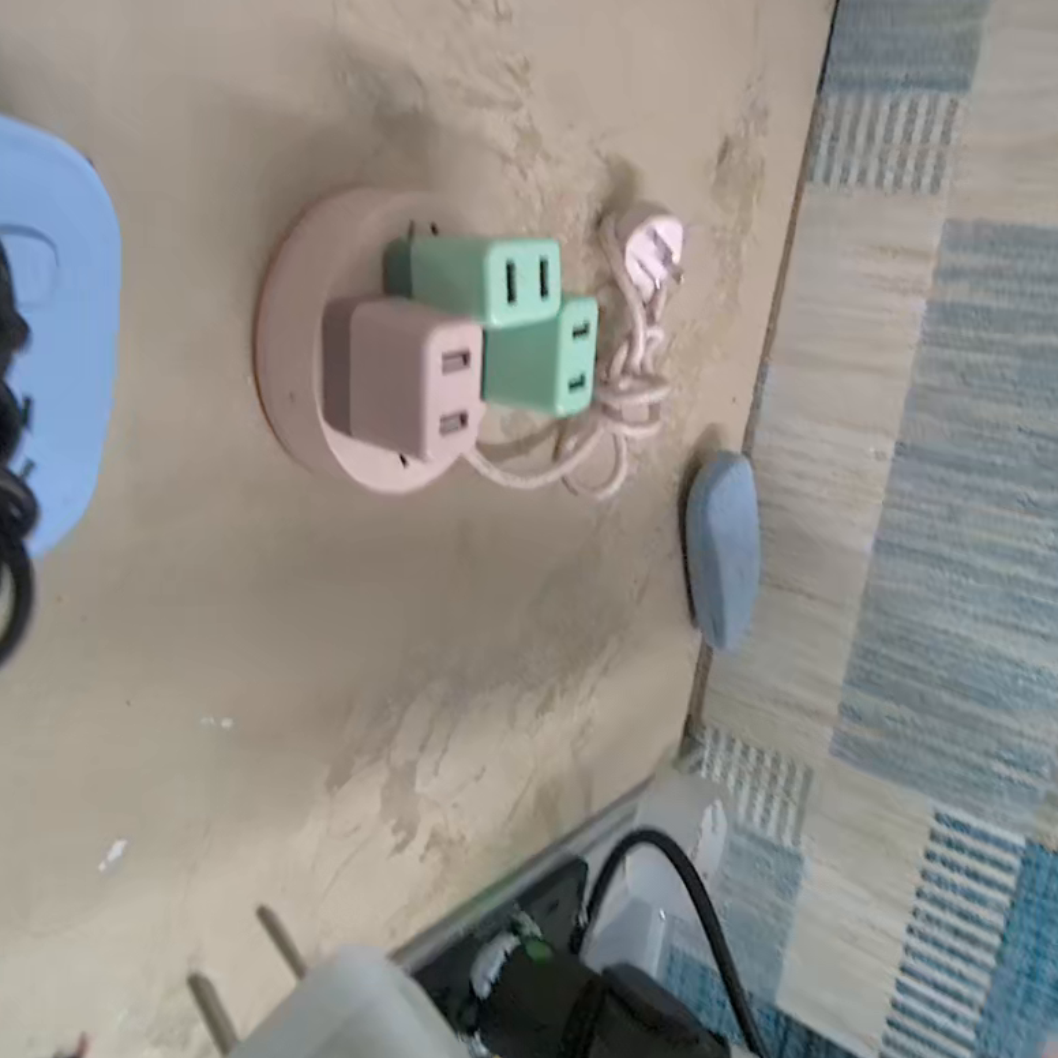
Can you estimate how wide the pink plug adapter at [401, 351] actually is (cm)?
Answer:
That'd be about 5.4 centimeters.
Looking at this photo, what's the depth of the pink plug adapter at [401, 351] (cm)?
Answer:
Depth: 29.6 centimeters.
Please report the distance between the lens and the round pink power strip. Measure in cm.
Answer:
It's 30.4 centimeters away.
